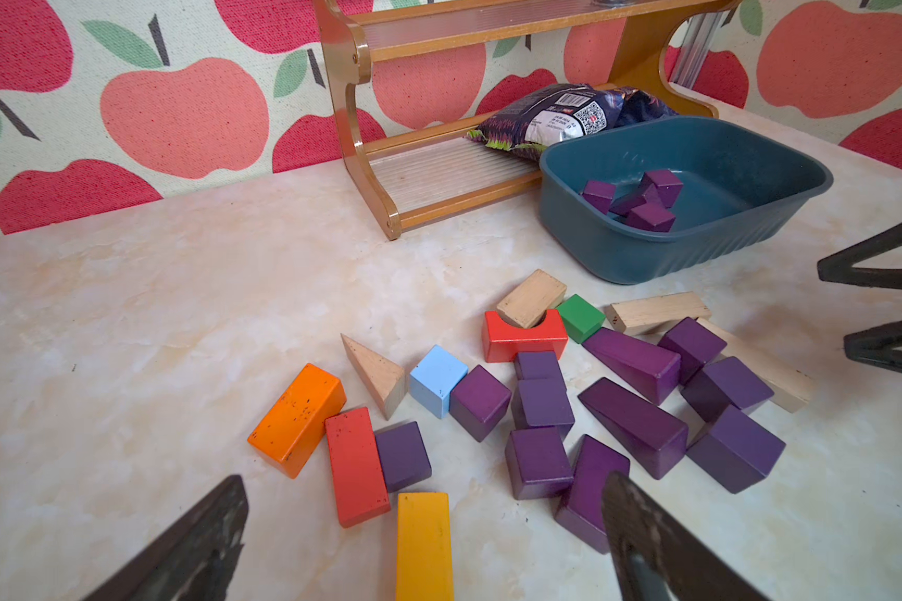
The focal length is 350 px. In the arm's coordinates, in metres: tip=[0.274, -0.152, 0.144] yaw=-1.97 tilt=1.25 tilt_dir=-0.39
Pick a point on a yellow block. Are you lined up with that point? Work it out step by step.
Yellow block: at (424, 587)
Going straight down, the gripper lands at: (427, 569)
Gap right in the image ≈ -0.001 m
Gap up in the image ≈ -0.007 m
Image right, in the arm's axes = (cos(yaw), sin(yaw)) = (cos(-1.97), sin(-1.97)) = (-0.389, -0.921)
Image up, in the arm's axes = (-sin(yaw), cos(yaw)) = (0.921, -0.389)
Move = gap right × image right + gap up × image up = -0.001 × (-0.389, -0.921) + (-0.007) × (0.921, -0.389) = (-0.006, 0.004) m
Goal = tip + move = (0.274, -0.152) + (-0.006, 0.004) = (0.268, -0.148) m
Distance to move = √((-0.006)² + 0.004²) = 0.007 m
Lined up (within 0.02 m)? 0.007 < 0.02, so yes
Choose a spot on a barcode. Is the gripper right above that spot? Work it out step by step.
Barcode: at (569, 100)
Going straight down, the gripper lands at: (427, 569)
Gap right in the image ≈ 0.179 m
Gap up in the image ≈ 0.410 m
Image right, in the arm's axes = (cos(yaw), sin(yaw)) = (cos(-1.97), sin(-1.97)) = (-0.389, -0.921)
Image up, in the arm's axes = (-sin(yaw), cos(yaw)) = (0.921, -0.389)
Move = gap right × image right + gap up × image up = 0.179 × (-0.389, -0.921) + 0.410 × (0.921, -0.389) = (0.308, -0.324) m
Goal = tip + move = (0.274, -0.152) + (0.308, -0.324) = (0.582, -0.476) m
Distance to move = √(0.308² + (-0.324)²) = 0.447 m
Lined up (within 0.02 m)? 0.447 ≥ 0.02, so no
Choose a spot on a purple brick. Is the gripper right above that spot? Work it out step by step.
Purple brick: at (650, 433)
Going straight down, the gripper lands at: (427, 569)
Gap right in the image ≈ 0.139 m
Gap up in the image ≈ 0.062 m
Image right, in the arm's axes = (cos(yaw), sin(yaw)) = (cos(-1.97), sin(-1.97)) = (-0.389, -0.921)
Image up, in the arm's axes = (-sin(yaw), cos(yaw)) = (0.921, -0.389)
Move = gap right × image right + gap up × image up = 0.139 × (-0.389, -0.921) + 0.062 × (0.921, -0.389) = (0.003, -0.152) m
Goal = tip + move = (0.274, -0.152) + (0.003, -0.152) = (0.277, -0.304) m
Distance to move = √(0.003² + (-0.152)²) = 0.152 m
Lined up (within 0.02 m)? 0.152 ≥ 0.02, so no
